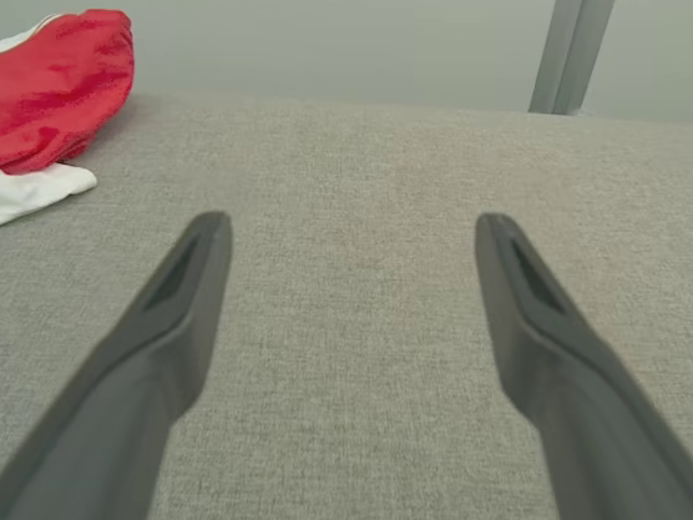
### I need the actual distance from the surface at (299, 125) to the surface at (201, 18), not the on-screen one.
It comes to 327mm.

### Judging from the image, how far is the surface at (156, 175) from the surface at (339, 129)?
Best guess: 125mm.

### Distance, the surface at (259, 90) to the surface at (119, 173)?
Looks like 394mm.

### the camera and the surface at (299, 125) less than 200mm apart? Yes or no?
no

